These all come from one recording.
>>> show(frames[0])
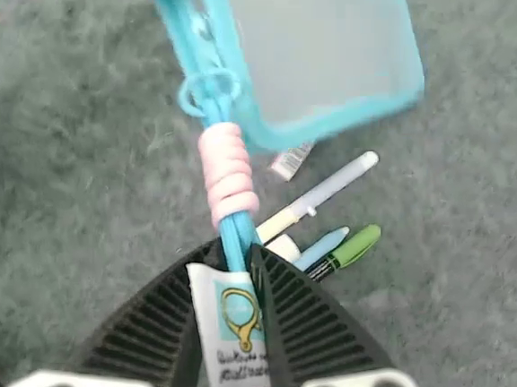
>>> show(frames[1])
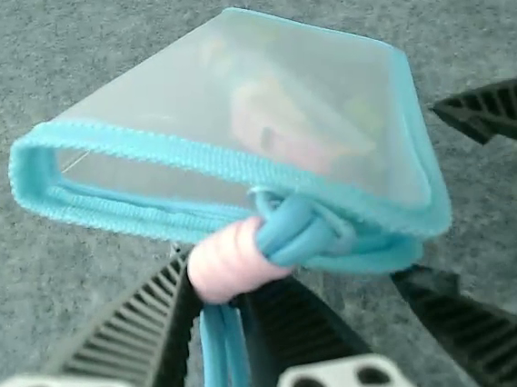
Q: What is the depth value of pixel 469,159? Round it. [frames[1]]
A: 8 inches
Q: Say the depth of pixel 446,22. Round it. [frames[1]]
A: 9 inches
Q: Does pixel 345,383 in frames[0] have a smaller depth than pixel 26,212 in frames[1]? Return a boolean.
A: True
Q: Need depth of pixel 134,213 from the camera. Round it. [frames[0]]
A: 11 inches
